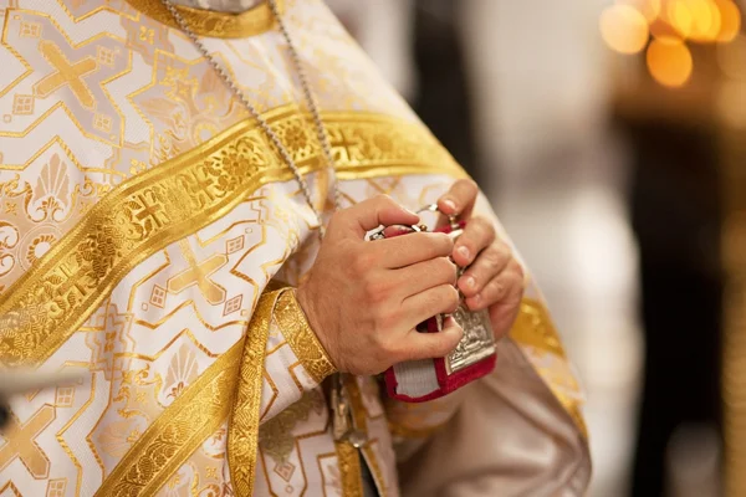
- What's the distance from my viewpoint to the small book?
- 0.983 meters
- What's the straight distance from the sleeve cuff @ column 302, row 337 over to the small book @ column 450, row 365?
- 0.094 meters
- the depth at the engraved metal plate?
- 1.011 meters
